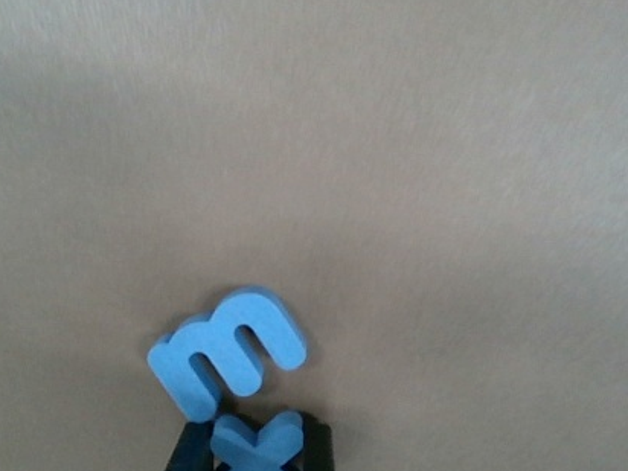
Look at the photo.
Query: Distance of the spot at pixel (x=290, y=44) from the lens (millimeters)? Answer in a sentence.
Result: From the lens, the spot at pixel (x=290, y=44) is about 142 millimeters away.
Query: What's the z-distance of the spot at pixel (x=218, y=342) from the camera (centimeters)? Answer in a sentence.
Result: The range from the camera to the spot at pixel (x=218, y=342) is 14.2 centimeters.
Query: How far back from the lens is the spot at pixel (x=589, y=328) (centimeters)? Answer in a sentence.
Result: The spot at pixel (x=589, y=328) is at a depth of 15.2 centimeters.
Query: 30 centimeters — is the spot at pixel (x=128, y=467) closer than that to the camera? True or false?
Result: True
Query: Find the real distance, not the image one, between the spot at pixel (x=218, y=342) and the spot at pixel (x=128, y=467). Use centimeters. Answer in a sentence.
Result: The 3D distance between the spot at pixel (x=218, y=342) and the spot at pixel (x=128, y=467) comes to 5.0 centimeters.
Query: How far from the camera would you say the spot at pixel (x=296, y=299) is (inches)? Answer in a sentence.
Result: In camera coordinates, the spot at pixel (x=296, y=299) has a depth of 6.0 inches.
